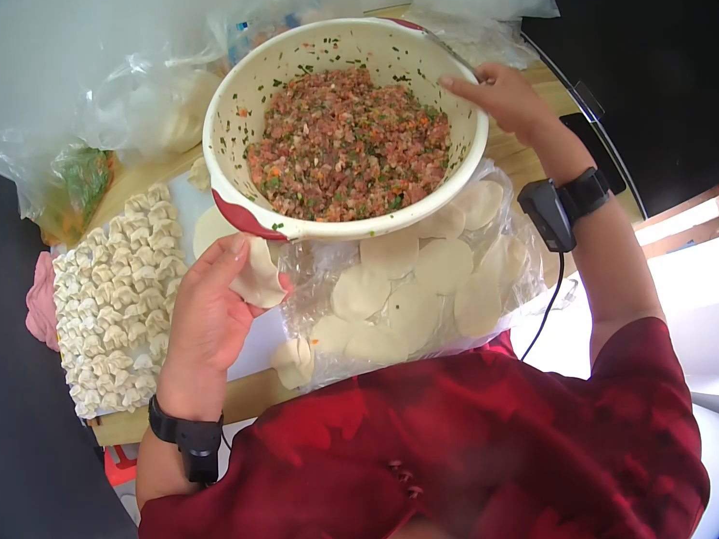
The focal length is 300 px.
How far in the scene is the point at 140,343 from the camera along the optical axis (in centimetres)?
32.2

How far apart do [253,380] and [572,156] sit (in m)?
0.423

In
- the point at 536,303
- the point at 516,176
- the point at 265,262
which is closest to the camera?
the point at 265,262

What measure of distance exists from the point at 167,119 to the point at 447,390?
1.590ft

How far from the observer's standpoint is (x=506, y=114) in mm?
232

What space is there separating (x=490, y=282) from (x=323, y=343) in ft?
0.701

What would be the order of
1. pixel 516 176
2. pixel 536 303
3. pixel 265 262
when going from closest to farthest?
pixel 265 262 < pixel 536 303 < pixel 516 176

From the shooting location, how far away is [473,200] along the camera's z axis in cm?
35.2

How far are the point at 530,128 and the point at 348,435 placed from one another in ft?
1.032

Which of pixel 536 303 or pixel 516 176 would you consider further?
pixel 516 176

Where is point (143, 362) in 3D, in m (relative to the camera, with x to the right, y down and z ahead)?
(-0.294, 0.128, 0.312)

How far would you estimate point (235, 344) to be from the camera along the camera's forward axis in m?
0.239

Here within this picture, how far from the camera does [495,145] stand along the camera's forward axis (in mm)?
371

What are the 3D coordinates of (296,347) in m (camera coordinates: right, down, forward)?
(-0.073, 0.091, 0.331)

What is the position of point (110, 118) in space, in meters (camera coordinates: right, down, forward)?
(-0.342, -0.208, 0.257)

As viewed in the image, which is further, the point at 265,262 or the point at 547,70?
the point at 547,70

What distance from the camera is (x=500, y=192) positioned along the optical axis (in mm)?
347

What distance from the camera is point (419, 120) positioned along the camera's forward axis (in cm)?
33.5

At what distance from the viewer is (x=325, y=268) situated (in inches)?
13.83

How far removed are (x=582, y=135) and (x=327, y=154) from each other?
1.391 feet

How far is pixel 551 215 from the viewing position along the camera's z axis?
0.225 metres

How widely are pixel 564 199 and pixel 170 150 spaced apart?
0.533 m
